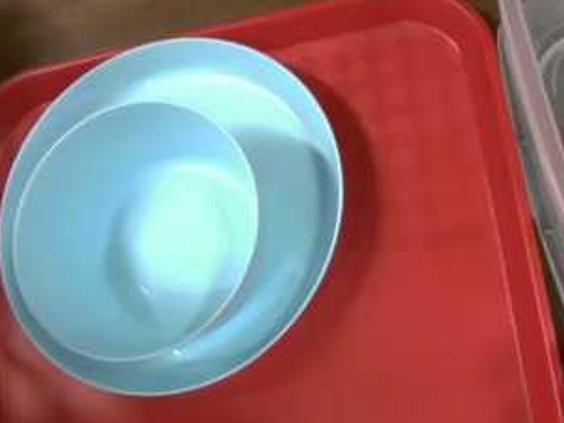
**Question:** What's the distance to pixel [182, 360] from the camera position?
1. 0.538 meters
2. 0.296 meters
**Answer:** 2

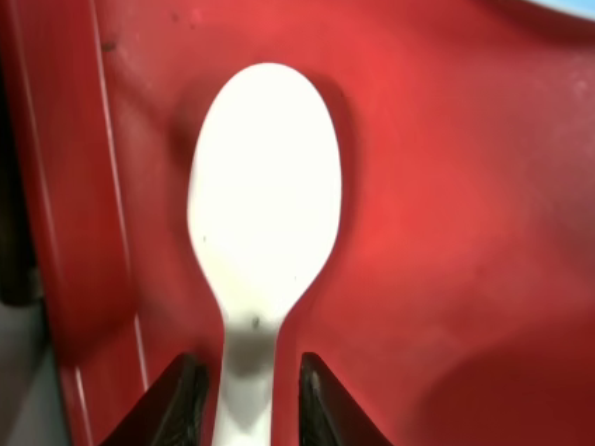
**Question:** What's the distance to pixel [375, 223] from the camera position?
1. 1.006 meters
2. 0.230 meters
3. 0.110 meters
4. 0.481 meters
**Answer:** 3

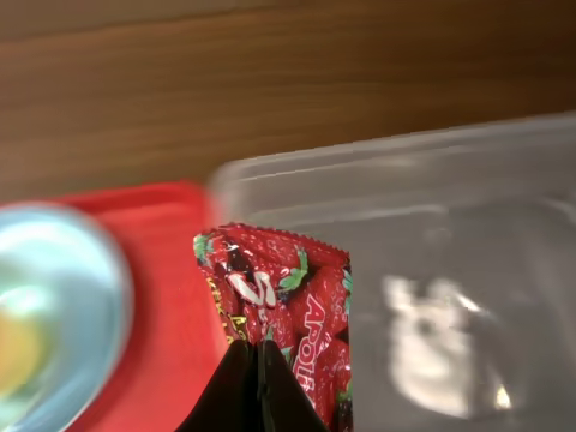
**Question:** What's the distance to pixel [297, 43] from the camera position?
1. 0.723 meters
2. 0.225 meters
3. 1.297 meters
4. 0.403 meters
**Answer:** 4

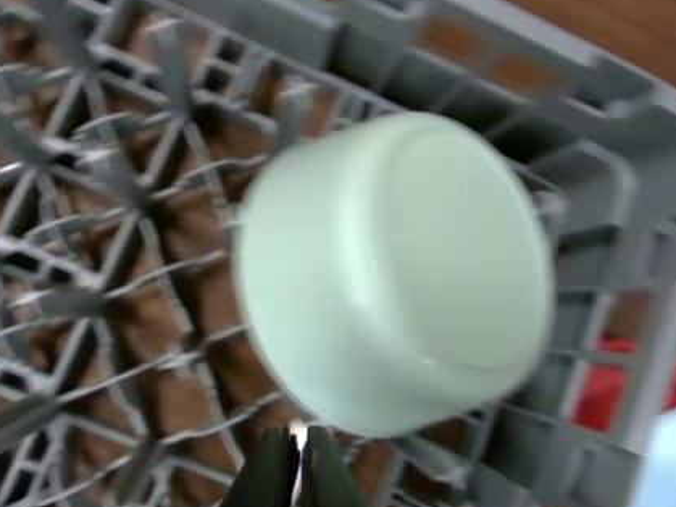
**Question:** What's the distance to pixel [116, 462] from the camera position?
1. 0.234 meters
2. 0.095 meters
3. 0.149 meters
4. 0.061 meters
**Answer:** 1

